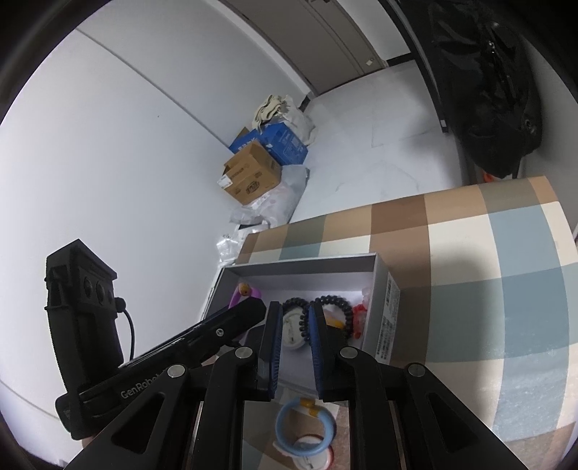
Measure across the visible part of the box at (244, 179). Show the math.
True span ≈ 28.7 cm
Edges: (230, 194), (270, 155)
Apparent span = √((270 - 230)² + (194 - 155)²) = 56 px
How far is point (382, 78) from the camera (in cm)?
136.5
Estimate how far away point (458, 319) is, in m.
0.127
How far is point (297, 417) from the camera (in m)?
0.162
